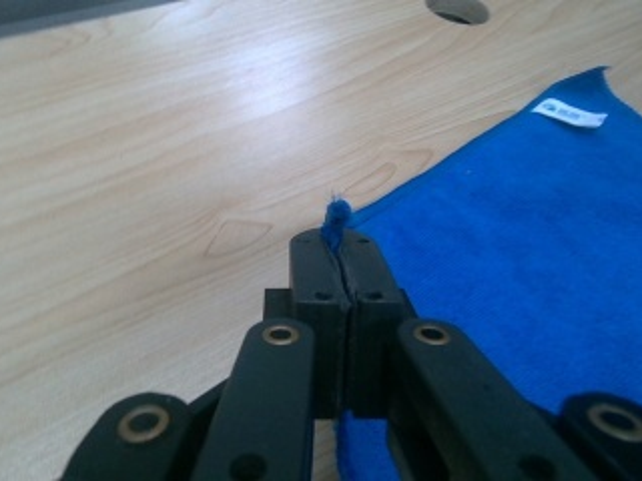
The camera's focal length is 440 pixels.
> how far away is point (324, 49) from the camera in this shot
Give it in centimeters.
Approx. 27.2 centimeters.
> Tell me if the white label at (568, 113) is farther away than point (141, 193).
Yes.
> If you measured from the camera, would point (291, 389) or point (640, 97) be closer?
Point (291, 389).
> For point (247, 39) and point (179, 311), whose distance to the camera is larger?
Point (247, 39).
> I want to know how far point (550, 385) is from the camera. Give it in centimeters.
Approx. 16.0 centimeters.
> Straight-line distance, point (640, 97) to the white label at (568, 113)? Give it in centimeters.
Approx. 7.1 centimeters.
